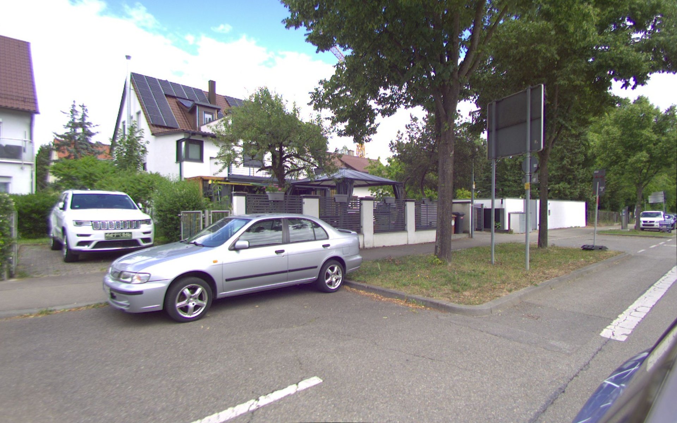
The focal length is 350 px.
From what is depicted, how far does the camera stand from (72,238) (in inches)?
318

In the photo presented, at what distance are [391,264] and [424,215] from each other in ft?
22.6

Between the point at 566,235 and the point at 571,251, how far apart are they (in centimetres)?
1021

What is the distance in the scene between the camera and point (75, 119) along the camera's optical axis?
36698mm

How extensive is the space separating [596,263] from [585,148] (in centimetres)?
3426

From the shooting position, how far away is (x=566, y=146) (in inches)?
1263

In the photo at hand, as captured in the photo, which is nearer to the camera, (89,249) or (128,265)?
(128,265)

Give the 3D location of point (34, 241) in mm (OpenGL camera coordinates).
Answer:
(-9731, -1079, -11381)

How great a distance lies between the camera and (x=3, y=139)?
17.1 meters

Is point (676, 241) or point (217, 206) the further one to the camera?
point (676, 241)

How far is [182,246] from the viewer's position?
16.7ft

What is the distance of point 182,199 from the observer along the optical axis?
1040cm

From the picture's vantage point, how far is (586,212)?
33040mm

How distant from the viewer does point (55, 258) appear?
8.75m

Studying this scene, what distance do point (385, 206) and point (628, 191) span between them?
38.6 meters

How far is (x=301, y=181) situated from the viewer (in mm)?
14449

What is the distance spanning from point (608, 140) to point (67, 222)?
30.3 metres

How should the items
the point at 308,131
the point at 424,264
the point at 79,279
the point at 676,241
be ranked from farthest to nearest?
the point at 676,241
the point at 308,131
the point at 424,264
the point at 79,279

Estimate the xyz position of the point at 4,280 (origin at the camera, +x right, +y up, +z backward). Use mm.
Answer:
(-5889, -1245, -6248)

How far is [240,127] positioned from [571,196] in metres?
32.8

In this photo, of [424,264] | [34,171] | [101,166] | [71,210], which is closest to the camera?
[424,264]

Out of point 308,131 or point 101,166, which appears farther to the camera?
point 101,166

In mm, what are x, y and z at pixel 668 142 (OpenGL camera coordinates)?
(20857, 3919, -21839)
